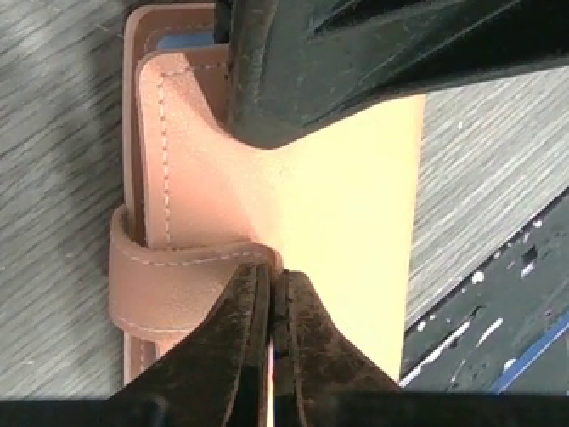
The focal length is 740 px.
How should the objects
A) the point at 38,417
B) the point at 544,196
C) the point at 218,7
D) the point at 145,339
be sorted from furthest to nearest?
1. the point at 544,196
2. the point at 145,339
3. the point at 218,7
4. the point at 38,417

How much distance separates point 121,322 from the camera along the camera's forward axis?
15.2 cm

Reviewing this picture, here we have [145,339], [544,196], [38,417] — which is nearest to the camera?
[38,417]

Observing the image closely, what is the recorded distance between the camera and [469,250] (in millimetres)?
243

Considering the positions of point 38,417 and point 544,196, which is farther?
point 544,196

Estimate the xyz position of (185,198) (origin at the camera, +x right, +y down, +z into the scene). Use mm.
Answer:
(-19, -3, 142)

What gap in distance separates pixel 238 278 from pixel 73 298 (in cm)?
5.2

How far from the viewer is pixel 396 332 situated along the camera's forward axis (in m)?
0.189

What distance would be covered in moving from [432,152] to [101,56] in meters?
0.105

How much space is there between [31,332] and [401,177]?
0.294 ft

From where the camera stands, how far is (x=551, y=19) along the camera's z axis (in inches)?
4.25

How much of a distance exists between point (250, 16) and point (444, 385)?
0.647 ft

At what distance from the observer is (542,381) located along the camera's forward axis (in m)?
0.303

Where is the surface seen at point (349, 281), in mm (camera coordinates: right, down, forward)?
(15, 16, 171)

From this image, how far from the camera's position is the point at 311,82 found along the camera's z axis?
0.122 meters

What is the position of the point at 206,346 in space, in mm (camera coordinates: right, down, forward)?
(-10, 17, 97)

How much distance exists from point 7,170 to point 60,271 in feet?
0.087

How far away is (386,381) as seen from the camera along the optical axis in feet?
0.284

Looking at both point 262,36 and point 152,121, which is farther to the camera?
point 152,121

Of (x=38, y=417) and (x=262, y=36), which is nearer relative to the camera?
(x=38, y=417)

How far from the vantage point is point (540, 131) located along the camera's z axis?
0.240 metres

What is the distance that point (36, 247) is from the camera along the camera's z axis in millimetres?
153

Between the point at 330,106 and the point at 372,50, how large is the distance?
0.017 meters
